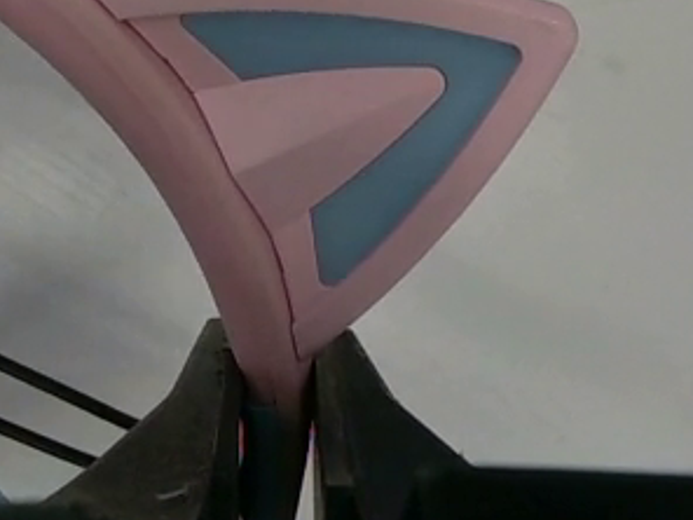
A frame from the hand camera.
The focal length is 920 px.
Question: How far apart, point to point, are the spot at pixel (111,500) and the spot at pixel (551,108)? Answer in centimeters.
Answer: 25.2 centimeters

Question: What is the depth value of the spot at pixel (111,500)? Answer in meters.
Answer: 0.079 meters

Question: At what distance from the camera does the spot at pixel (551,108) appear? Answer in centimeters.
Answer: 30.5 centimeters

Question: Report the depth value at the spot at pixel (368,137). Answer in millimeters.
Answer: 102 millimeters

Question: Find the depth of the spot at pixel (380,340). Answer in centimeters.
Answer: 31.6 centimeters

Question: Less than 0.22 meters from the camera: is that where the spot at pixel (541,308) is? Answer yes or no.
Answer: no

